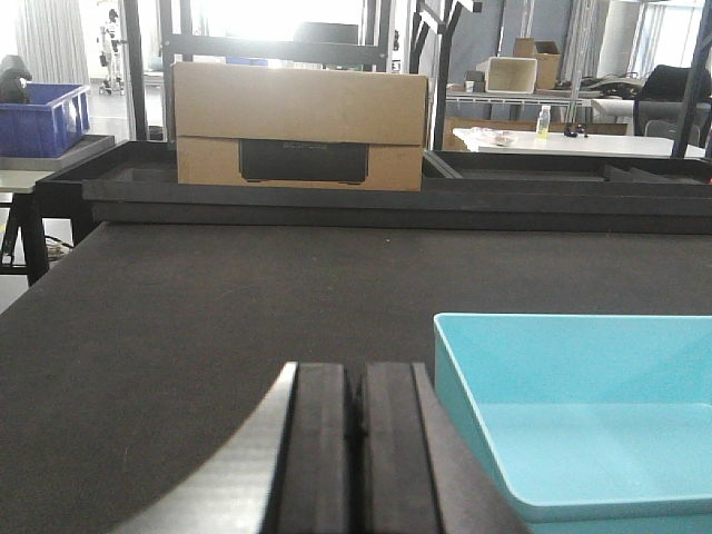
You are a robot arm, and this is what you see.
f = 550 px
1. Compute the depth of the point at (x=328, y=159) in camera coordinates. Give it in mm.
Looks like 1048 mm.
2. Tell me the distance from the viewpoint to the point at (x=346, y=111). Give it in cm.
That's 102.5 cm.
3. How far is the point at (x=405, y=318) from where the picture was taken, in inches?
Roughly 28.9 in.
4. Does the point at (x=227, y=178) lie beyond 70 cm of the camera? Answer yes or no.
Yes.
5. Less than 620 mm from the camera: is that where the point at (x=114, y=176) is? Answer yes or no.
No.
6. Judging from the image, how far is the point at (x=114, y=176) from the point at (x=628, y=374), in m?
Close to 1.296 m.
